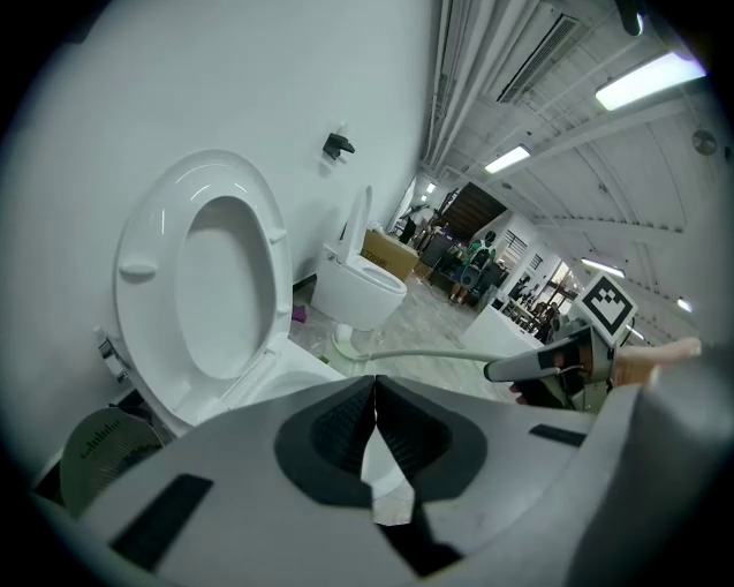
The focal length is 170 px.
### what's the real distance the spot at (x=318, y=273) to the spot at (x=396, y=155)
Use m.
1.910 meters

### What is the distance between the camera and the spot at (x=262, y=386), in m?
0.367 meters

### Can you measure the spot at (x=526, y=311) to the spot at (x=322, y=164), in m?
5.081 meters

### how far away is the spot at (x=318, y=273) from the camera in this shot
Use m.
1.208 meters

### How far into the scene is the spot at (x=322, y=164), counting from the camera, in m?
0.822 meters

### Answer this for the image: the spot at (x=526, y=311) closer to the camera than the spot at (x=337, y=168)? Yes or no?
no

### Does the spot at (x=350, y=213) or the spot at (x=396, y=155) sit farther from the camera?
the spot at (x=396, y=155)

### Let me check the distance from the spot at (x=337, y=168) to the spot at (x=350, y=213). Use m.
0.326 meters

